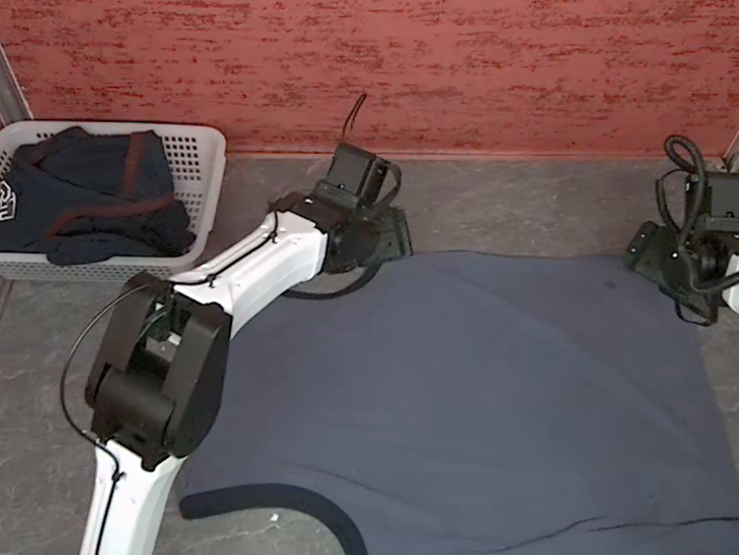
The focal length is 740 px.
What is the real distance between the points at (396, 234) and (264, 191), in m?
0.351
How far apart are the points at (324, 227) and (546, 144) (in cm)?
65.8
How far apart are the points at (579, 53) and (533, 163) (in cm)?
20.6
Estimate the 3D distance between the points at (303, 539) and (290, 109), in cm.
65.0
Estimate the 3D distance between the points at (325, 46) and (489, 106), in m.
0.287
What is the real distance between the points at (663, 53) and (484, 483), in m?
0.693
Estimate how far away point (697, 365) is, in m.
1.008
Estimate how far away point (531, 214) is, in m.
1.174
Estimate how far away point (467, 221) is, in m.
1.160
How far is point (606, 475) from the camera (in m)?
0.918
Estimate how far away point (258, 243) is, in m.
0.673
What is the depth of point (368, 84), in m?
1.154
